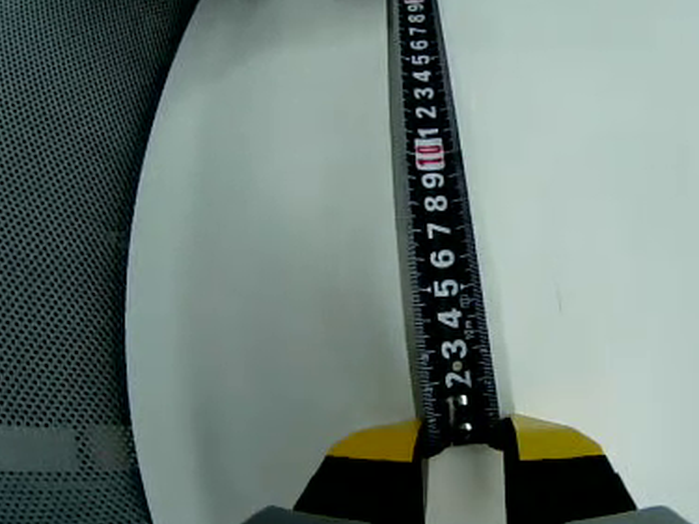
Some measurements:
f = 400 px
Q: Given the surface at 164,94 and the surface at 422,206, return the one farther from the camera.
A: The surface at 164,94 is further away.
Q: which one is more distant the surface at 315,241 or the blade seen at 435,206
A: That would be the surface at 315,241.
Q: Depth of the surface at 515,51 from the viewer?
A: That's 15.3cm.
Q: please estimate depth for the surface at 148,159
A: 19.9cm or so.
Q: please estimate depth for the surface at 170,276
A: It's about 17.3cm away.
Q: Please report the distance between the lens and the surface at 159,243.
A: Depth: 18.0cm.
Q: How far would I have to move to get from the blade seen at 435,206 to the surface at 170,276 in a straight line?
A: The distance is about 12.4cm.
